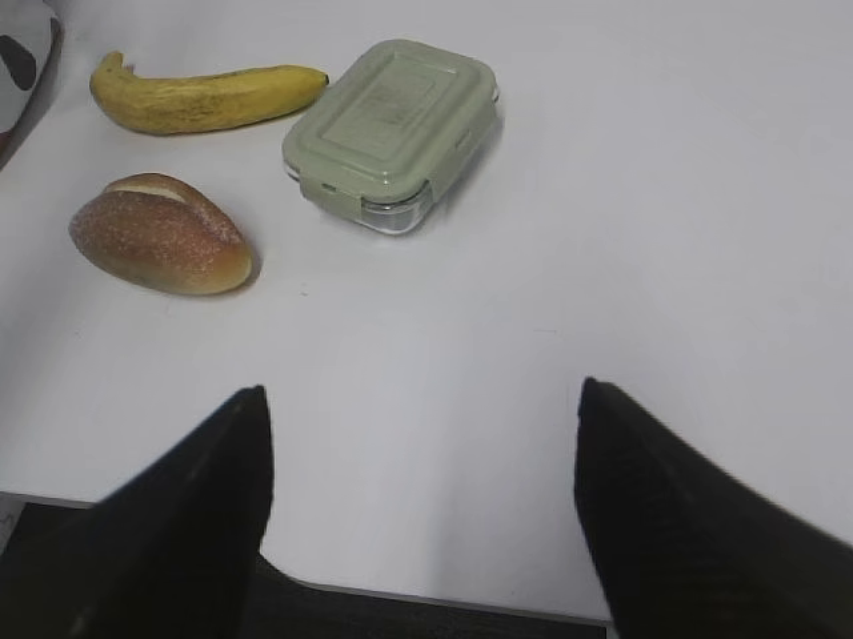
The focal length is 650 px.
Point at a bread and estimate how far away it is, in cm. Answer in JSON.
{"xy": [152, 232], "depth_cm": 36.8}
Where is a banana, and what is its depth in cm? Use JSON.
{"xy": [203, 103], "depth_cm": 47.5}
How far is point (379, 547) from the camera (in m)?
0.317
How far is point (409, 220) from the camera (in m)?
0.402
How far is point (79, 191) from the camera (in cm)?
47.4
